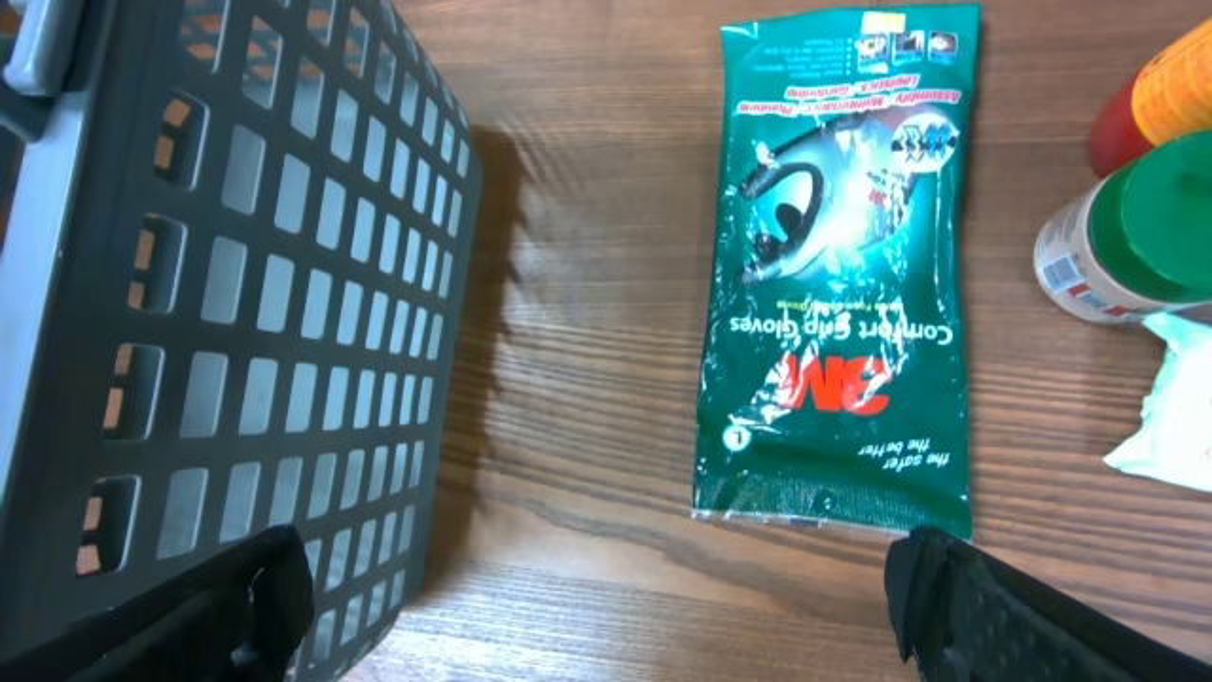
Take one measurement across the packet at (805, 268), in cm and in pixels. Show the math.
Physical size ≈ 12.6 cm
Opposite edges: (714, 267), (956, 271)
Apparent size = √((956 − 714)² + (271 − 267)²) = 242 px
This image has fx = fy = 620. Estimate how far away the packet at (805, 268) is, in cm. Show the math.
Depth = focal length × physical size / apparent size = 620 × 12.6 / 242 = 32.3 cm
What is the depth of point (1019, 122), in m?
0.337
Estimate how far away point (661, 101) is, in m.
0.392
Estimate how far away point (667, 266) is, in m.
0.378
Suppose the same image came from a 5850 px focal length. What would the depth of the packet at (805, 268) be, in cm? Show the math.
Depth = focal length × physical size / apparent size = 5850 × 12.6 / 242 = 304.6 cm
